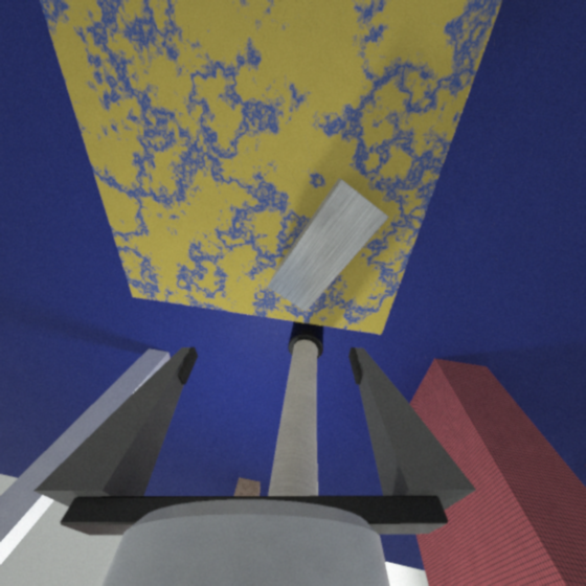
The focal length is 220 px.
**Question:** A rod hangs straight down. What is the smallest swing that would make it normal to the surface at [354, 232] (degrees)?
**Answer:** 0 deg.

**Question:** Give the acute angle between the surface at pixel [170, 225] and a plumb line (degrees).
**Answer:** 90 deg.

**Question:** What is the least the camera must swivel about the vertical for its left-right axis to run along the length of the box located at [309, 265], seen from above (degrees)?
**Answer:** 56 deg.

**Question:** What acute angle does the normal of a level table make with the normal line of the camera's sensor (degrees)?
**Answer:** 30 deg.

